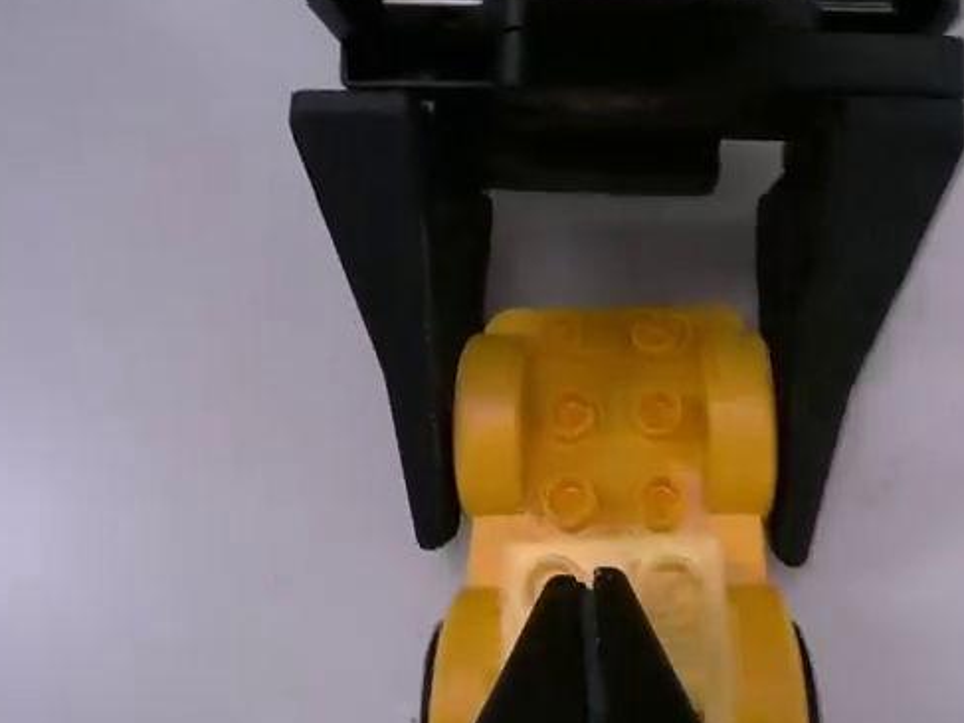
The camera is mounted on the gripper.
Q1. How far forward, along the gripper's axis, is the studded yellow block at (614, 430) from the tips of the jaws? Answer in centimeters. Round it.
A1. 4 cm forward.

